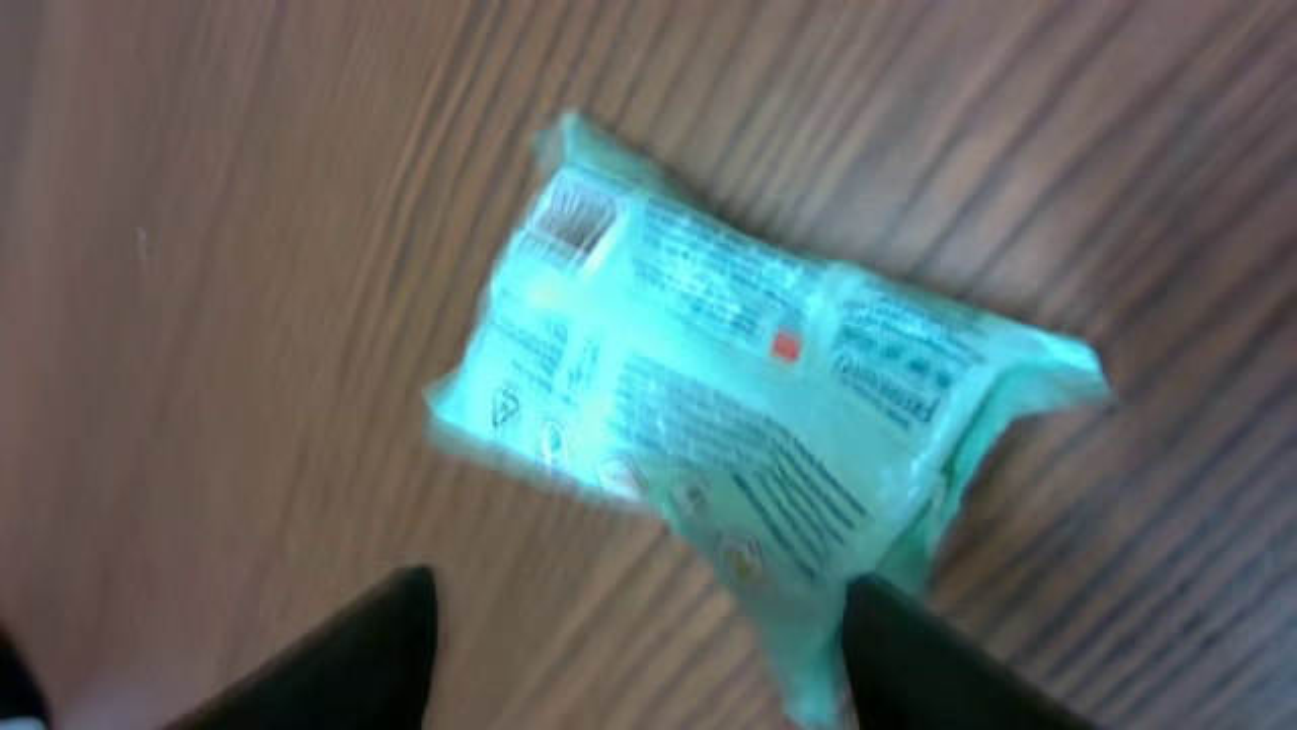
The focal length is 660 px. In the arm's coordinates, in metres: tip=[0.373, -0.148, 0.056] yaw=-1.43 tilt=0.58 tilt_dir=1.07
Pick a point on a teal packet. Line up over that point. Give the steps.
Teal packet: at (710, 382)
Spot straight below the gripper: (738, 520)
Offset right in the image: about -0.007 m
Offset up in the image: about 0.027 m
Image right, in the arm's axes = (cos(yaw), sin(yaw)) = (cos(-1.43), sin(-1.43)) = (0.140, -0.990)
Image up, in the arm's axes = (-sin(yaw), cos(yaw)) = (0.990, 0.140)
Move = offset right * image right + offset up * image up = -0.007 * (0.140, -0.990) + 0.027 * (0.990, 0.140) = (0.026, 0.011) m
New position = tip + move = (0.373, -0.148) + (0.026, 0.011) = (0.399, -0.137) m
Length of the move = sqrt(0.026^2 + 0.011^2) = 0.028 m
Already lined up (within 0.02 m)? 0.028 >= 0.02, so no
